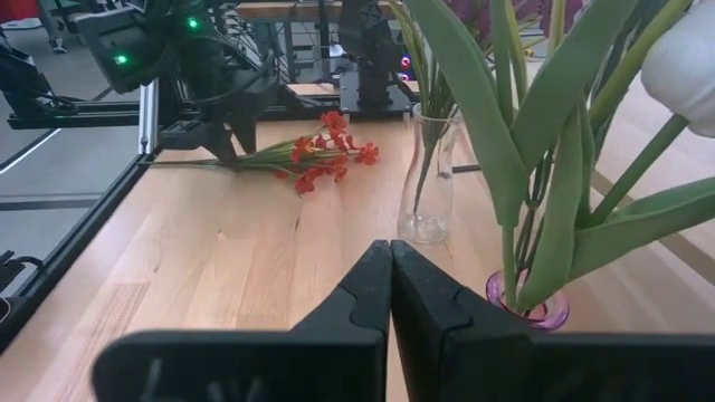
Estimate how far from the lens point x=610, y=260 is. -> about 5.2 inches
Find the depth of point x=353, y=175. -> about 19.8 inches
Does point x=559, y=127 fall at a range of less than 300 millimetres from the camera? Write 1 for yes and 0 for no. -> 1
